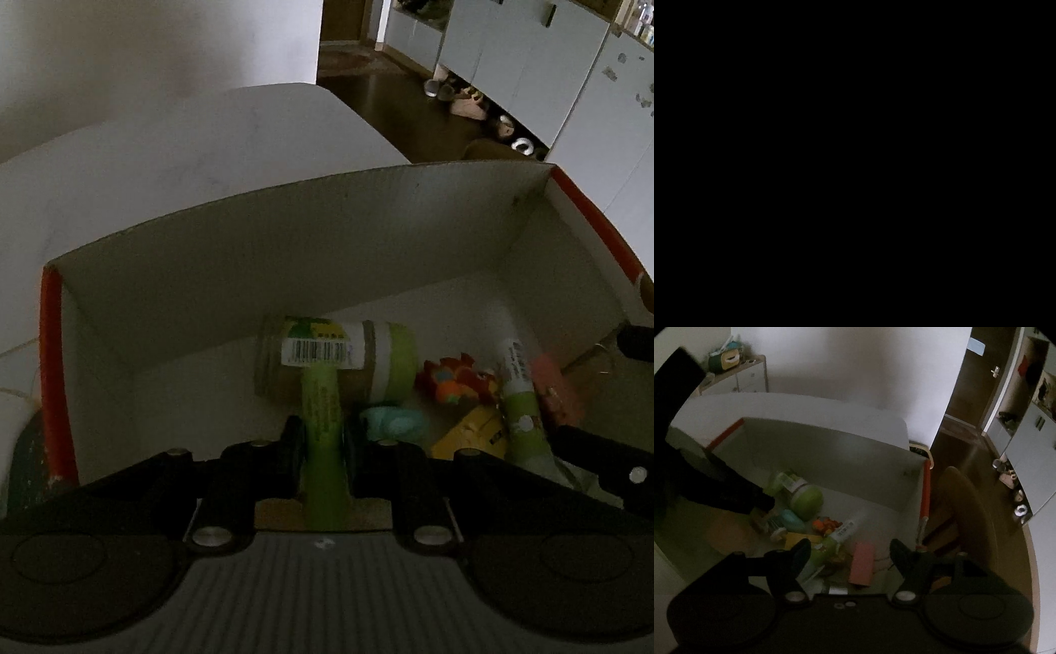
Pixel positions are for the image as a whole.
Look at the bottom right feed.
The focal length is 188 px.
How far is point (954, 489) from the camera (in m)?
0.329
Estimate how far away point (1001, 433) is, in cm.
176.4
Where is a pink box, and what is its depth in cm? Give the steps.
Pixel: (862, 563)
Edges: (851, 562), (874, 566)
Span in the image = sqrt((874 - 851)^2 + (566 - 562)^2) = 23 px
Real span: about 2.5 cm
Depth = focal length * real span / span in the image = 188 * 2.5 / 23 = 20.4 cm
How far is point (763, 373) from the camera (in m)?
1.010
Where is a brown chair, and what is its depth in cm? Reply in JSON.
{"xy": [963, 503], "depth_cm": 30.2}
